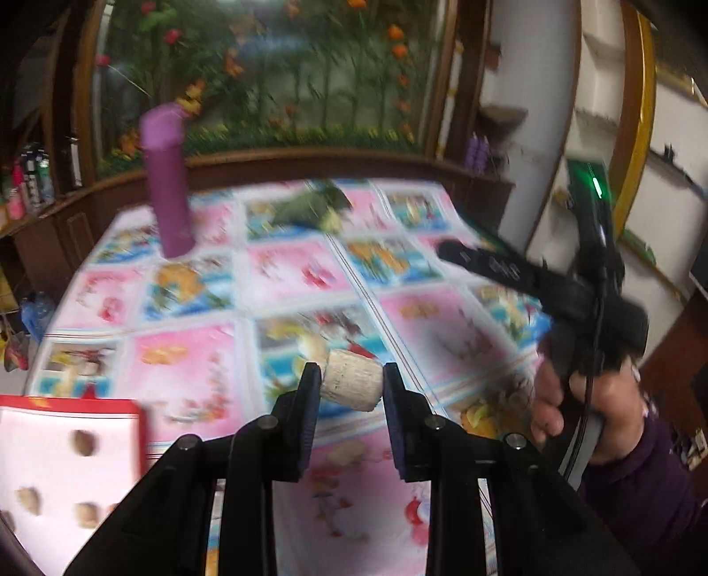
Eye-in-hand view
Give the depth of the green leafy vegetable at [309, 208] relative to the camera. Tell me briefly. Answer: The camera sees the green leafy vegetable at [309, 208] at a depth of 428 millimetres.
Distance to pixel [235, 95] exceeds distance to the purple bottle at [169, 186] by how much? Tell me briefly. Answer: Pixel [235, 95] is farther from the camera than the purple bottle at [169, 186] by 596 millimetres.
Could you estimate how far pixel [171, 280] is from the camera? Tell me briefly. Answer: The camera is separated from pixel [171, 280] by 312 millimetres.
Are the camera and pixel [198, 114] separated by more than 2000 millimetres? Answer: No
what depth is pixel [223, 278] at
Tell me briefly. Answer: Looking through the camera, pixel [223, 278] is about 329 millimetres away.
